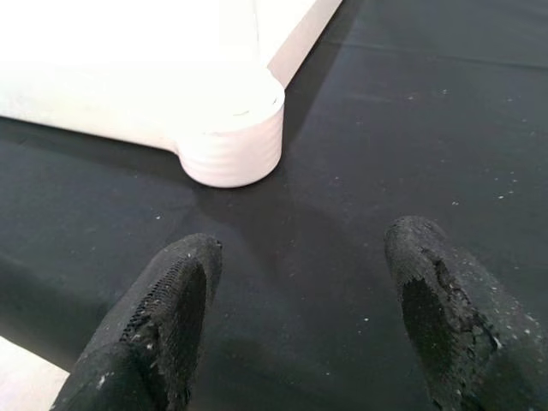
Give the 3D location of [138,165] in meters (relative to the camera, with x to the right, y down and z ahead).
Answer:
(-0.079, -0.021, 0.202)

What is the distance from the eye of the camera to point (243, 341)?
13.5 centimetres

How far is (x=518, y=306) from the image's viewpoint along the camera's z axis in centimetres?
6.1

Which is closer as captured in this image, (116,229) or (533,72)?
(116,229)

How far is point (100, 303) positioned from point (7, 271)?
51mm

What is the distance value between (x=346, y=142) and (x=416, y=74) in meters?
0.10

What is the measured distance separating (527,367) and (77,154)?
0.23 metres

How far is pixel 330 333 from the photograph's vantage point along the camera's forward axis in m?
0.14

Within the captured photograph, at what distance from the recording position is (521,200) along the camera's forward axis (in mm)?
178

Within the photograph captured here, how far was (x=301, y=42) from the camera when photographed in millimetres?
255

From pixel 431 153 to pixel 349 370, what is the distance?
0.14 meters

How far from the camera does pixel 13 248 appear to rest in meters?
0.17

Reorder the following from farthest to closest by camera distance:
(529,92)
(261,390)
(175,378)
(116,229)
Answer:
(529,92)
(116,229)
(261,390)
(175,378)

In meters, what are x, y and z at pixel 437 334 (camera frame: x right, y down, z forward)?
(0.034, 0.027, 0.070)

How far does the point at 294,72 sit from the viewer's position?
0.25 m

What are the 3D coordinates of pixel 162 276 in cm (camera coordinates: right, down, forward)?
(-2.4, 1.6, 7.4)

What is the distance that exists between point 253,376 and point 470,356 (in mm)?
86

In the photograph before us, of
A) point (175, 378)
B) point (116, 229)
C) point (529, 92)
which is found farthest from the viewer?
point (529, 92)

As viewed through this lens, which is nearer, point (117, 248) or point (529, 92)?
point (117, 248)

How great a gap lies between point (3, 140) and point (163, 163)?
111mm

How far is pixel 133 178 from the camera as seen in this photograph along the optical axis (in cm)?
19.6

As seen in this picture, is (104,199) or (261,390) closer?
(261,390)

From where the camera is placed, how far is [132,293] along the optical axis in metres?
0.07
